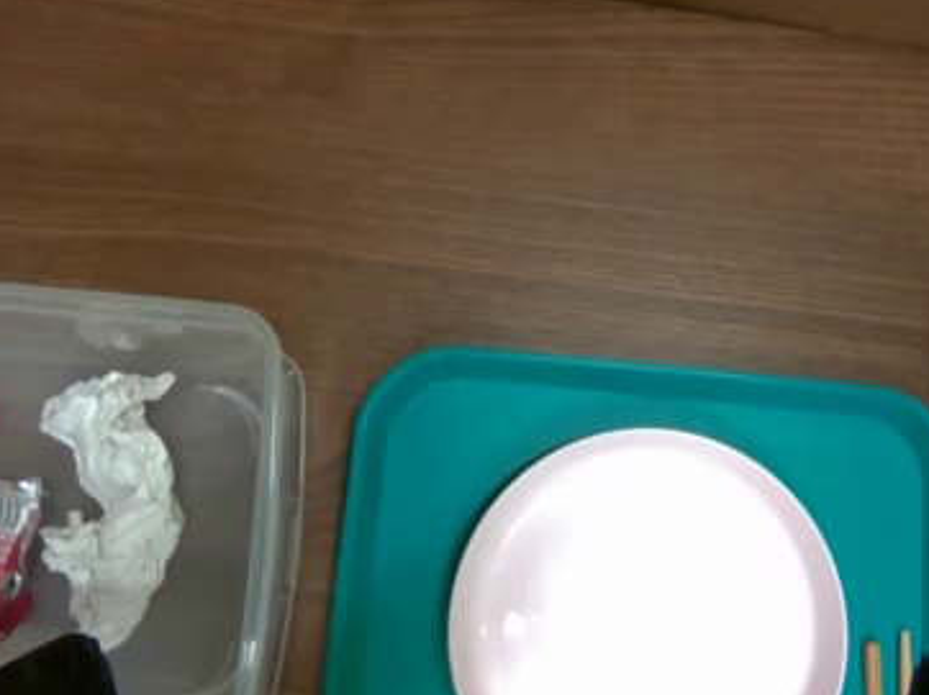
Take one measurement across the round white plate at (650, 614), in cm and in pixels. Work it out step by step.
Real size ≈ 18.6 cm
Edge pixels: (450, 636), (845, 636)
Size in pixels = 845 - 450 = 395 px
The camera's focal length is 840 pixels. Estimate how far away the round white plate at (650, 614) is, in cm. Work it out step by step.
Distance = focal length · real size / size in pixels = 840 · 18.6 / 395 = 39.6 cm
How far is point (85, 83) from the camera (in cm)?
42.8
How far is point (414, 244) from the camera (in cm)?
42.7
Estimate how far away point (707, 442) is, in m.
0.398
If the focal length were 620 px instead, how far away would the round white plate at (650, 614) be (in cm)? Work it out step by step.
Distance = focal length · real size / size in pixels = 620 · 18.6 / 395 = 29.2 cm
